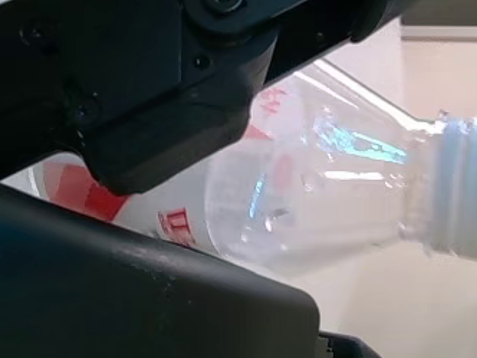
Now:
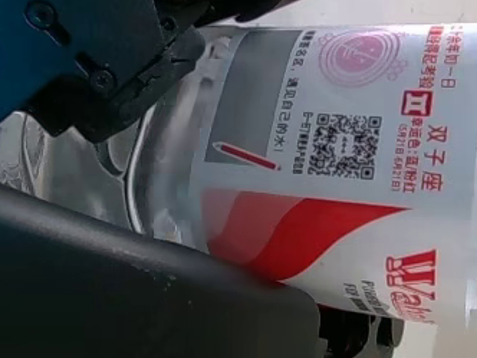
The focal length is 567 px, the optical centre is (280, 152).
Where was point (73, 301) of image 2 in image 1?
on the gripper
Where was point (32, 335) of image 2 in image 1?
on the gripper
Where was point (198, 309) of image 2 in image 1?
on the gripper
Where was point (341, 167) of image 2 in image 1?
out of view
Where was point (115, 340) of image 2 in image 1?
on the gripper
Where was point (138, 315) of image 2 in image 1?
on the gripper
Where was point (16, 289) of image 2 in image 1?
on the gripper
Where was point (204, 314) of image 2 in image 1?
on the gripper
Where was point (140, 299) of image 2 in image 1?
on the gripper
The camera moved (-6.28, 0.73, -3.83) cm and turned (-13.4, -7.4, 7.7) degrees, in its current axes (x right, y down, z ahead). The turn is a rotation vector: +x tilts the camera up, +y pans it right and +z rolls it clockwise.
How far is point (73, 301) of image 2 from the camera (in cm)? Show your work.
Match in image 1: it moves with the camera, so can't triangulate
Depth: about 6.0 cm
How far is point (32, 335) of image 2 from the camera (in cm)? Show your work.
Match in image 1: it moves with the camera, so can't triangulate
Depth: about 5.7 cm
